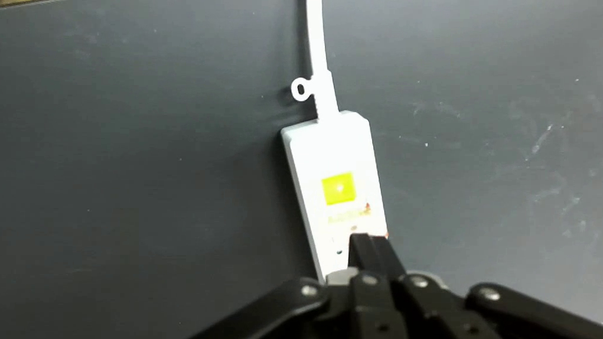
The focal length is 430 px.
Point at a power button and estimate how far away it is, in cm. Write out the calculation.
Pixel: (339, 188)
Opposite edges: (324, 192), (354, 185)
Size in pixels = √((354 - 324)² + (192 - 185)²) = 31 px
True size ≈ 2.0 cm
Depth = focal length × true size / size in pixels = 430 × 2.0 / 31 = 27.7 cm
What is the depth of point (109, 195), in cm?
28.6
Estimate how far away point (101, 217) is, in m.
0.290
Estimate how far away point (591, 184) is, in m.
0.353
